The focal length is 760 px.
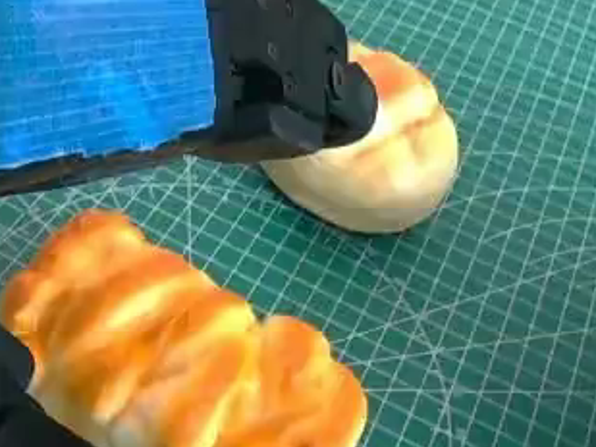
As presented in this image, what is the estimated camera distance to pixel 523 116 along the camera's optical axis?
364 mm

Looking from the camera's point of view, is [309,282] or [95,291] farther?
[309,282]

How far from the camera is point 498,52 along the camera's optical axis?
0.392 metres

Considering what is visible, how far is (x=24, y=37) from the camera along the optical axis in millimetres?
67

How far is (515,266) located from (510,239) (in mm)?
13

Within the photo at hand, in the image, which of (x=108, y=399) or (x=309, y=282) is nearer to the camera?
(x=108, y=399)

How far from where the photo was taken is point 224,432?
195mm

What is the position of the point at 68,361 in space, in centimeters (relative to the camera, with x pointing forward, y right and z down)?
(20.1, -6.3, 3.8)

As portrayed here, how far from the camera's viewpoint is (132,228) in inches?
8.98

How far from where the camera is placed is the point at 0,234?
26.1 cm

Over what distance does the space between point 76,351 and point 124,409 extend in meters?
0.021

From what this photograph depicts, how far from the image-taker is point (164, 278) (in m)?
0.213

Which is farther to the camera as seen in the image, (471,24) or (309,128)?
(471,24)

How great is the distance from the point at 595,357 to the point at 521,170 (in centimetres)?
9.2

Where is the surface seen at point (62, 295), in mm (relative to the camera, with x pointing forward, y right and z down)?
(207, -66, 20)

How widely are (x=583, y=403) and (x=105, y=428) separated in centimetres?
16.8

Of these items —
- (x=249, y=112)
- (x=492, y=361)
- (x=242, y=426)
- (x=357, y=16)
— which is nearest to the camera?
(x=249, y=112)

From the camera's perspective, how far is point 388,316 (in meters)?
0.276

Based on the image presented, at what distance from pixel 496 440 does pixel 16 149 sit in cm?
22.3

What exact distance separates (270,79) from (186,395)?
0.354 feet

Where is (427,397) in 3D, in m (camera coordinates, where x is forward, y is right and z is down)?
(0.258, 0.043, 0.059)

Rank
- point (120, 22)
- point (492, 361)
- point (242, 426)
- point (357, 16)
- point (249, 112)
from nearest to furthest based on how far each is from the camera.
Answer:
1. point (120, 22)
2. point (249, 112)
3. point (242, 426)
4. point (492, 361)
5. point (357, 16)

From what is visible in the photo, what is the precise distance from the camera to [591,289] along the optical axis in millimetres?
305
